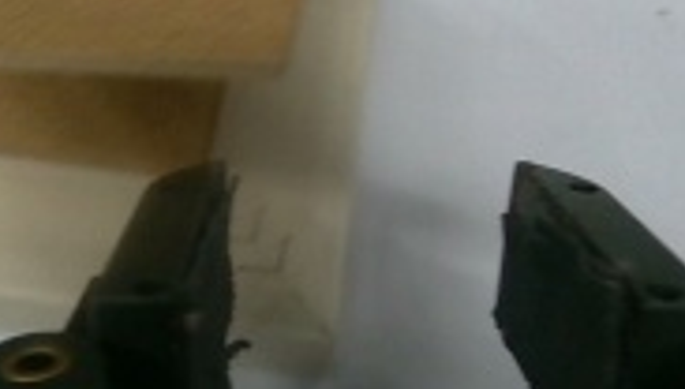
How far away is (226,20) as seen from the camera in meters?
0.094

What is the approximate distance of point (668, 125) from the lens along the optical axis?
0.166 metres

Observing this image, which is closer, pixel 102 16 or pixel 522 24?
pixel 102 16

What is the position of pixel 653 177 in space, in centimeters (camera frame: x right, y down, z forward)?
(5.9, -0.3, 15.9)

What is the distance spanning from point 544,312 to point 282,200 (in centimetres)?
5.6

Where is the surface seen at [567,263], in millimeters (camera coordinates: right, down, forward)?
(23, 7, 84)

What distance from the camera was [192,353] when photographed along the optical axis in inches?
2.84

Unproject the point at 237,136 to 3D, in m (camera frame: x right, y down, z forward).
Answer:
(-0.019, -0.010, 0.142)

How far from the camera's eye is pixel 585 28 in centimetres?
17.6

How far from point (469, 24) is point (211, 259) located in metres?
0.107

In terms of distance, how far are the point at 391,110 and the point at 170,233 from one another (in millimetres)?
86

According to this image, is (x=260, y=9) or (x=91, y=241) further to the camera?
(x=91, y=241)

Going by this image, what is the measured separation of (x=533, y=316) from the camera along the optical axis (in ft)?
0.305

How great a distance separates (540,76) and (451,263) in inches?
1.86

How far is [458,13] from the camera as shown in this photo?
17.4cm

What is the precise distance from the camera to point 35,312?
4.50 inches

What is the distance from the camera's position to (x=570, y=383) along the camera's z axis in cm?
8.3

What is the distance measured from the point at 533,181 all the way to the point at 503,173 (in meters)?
0.060

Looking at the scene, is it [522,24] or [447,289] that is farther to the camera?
[522,24]

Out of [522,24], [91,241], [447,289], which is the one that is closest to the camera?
[91,241]

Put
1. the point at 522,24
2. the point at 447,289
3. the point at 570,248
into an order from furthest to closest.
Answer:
the point at 522,24
the point at 447,289
the point at 570,248

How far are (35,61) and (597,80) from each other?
11.7cm

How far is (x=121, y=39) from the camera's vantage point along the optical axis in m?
0.092
